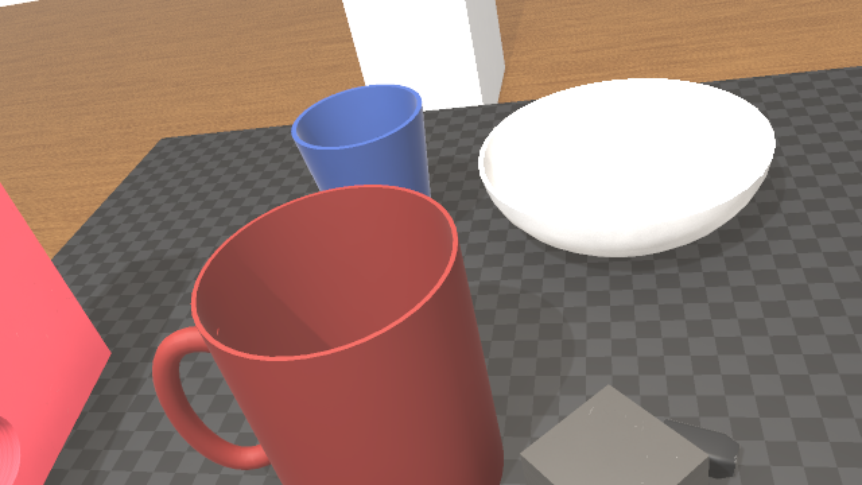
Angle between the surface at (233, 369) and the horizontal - 89°
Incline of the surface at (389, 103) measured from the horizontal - 83°
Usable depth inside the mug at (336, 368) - 0.118 m
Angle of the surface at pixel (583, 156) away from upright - 56°
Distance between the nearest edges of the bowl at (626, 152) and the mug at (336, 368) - 0.085 m
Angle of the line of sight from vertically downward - 54°
